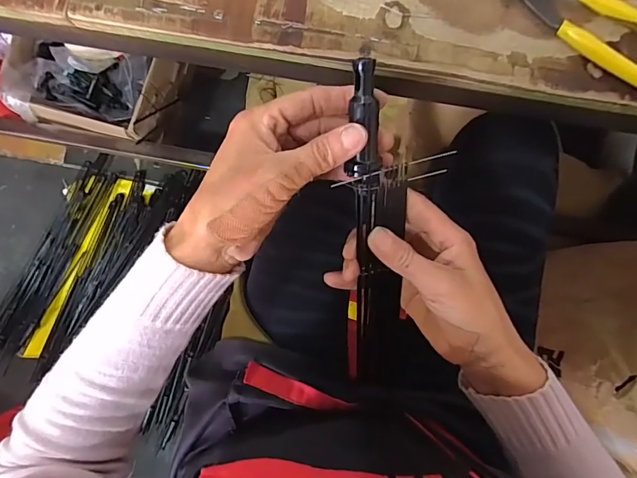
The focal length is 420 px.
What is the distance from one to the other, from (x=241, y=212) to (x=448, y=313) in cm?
15.1

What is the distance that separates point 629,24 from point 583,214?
0.751 metres

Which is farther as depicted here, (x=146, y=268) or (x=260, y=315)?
(x=260, y=315)

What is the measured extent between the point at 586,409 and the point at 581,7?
48.8 centimetres

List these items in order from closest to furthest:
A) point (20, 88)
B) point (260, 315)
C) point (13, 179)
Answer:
1. point (260, 315)
2. point (20, 88)
3. point (13, 179)

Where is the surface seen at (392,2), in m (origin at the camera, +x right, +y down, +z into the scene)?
(0.060, -0.194, 0.356)

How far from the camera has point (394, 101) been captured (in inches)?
37.36

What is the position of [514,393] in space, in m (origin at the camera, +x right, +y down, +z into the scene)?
(0.136, 0.109, 0.295)

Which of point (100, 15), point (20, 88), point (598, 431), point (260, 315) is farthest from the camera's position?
point (20, 88)

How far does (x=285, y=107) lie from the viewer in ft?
0.857

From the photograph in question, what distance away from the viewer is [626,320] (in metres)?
0.569

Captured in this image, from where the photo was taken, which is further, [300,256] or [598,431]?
[598,431]

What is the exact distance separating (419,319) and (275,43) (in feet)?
0.836

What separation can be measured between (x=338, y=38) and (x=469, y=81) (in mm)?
114

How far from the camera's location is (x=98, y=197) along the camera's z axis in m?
1.064

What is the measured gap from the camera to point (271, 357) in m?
0.424

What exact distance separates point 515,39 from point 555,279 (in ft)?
1.612

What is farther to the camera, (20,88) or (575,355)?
(20,88)

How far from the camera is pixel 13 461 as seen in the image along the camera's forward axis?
0.286 meters

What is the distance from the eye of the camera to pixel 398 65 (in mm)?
354

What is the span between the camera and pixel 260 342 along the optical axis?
0.428 meters

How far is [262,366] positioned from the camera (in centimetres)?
42.1

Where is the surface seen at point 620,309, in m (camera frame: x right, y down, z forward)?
(0.409, 0.097, 0.588)
